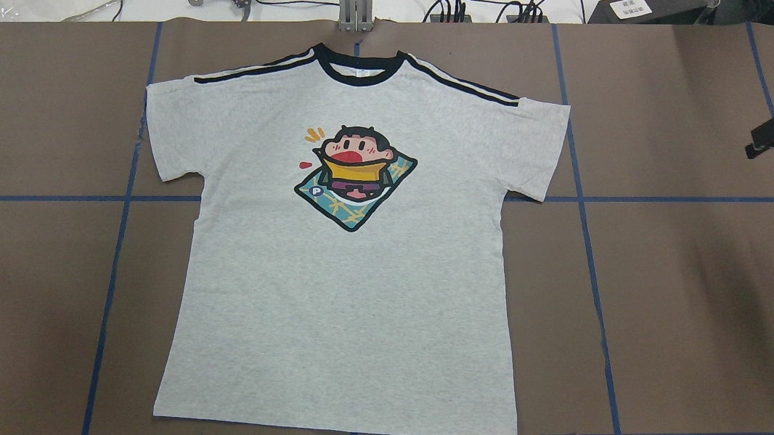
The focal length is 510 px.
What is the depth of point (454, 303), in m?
0.830
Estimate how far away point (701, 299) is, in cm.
84.1
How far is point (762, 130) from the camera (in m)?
0.711
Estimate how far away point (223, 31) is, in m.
1.030
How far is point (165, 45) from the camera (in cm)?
101.2
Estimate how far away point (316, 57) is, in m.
0.998
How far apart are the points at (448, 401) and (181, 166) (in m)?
0.611
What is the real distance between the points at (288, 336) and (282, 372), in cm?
5.7
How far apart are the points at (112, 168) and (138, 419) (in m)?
0.452
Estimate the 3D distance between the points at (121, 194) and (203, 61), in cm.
31.8
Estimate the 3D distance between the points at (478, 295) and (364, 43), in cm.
55.8
